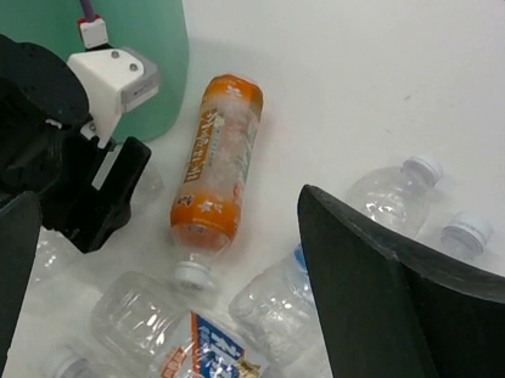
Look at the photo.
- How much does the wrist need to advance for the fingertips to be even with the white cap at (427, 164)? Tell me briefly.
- Around 17.1 cm to go.
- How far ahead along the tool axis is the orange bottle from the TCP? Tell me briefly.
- Approx. 14.7 cm.
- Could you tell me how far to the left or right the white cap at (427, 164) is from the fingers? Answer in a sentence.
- That's 22.0 cm right.
